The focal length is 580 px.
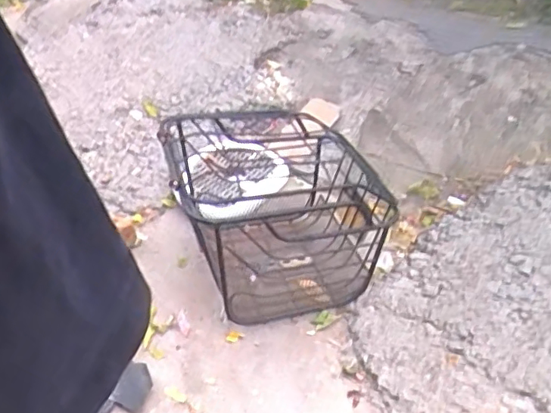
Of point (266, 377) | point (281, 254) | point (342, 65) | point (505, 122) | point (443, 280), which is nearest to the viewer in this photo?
point (266, 377)

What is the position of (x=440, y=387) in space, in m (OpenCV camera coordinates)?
(0.208, 0.228, 0.731)

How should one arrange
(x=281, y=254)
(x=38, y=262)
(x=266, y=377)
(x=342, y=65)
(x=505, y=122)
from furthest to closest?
(x=342, y=65) > (x=505, y=122) > (x=281, y=254) > (x=266, y=377) > (x=38, y=262)

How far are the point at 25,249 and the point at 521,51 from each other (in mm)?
1488

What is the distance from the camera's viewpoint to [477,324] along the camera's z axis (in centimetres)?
80.4

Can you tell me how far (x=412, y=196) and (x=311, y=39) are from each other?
1.969 feet

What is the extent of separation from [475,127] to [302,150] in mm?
415

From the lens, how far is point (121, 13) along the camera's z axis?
1591 millimetres

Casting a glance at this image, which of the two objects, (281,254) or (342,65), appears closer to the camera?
(281,254)

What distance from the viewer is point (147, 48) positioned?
1.420 metres

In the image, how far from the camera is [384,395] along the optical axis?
74.9 centimetres

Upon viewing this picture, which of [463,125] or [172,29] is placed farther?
[172,29]

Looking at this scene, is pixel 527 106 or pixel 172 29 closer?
pixel 527 106

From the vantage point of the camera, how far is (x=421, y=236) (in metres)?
1.029

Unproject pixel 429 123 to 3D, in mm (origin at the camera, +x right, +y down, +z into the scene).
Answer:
(331, -178, 1248)

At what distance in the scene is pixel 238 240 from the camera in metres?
1.025

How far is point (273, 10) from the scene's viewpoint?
5.420 feet

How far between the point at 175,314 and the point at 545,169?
0.713 m

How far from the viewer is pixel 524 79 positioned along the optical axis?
1.329 metres

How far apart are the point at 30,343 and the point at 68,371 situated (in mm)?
21

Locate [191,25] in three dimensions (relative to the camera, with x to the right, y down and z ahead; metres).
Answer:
(-0.221, -0.474, 1.518)

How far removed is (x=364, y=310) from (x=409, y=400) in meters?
0.163

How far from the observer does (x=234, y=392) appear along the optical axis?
2.505ft
